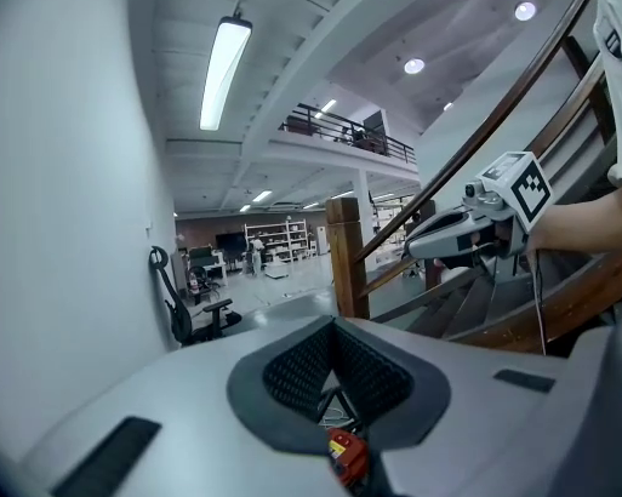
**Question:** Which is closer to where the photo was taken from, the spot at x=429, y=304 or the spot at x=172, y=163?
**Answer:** The spot at x=429, y=304

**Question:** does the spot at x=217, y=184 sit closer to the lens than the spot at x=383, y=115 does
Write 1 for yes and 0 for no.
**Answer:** 1

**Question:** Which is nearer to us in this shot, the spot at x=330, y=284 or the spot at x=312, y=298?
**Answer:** The spot at x=312, y=298

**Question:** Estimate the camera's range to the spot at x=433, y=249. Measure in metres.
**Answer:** 0.19 m

